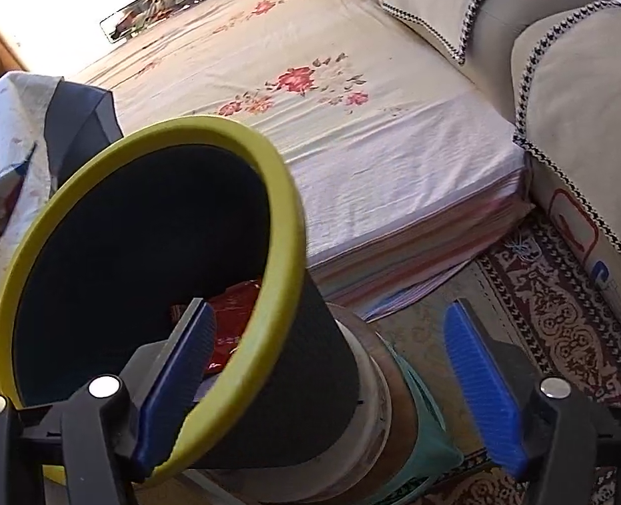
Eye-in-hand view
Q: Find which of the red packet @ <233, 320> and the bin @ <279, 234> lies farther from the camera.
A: red packet
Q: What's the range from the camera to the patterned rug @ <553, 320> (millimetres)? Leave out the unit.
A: 718
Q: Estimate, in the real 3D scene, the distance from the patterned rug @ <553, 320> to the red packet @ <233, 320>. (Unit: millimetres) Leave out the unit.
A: 661
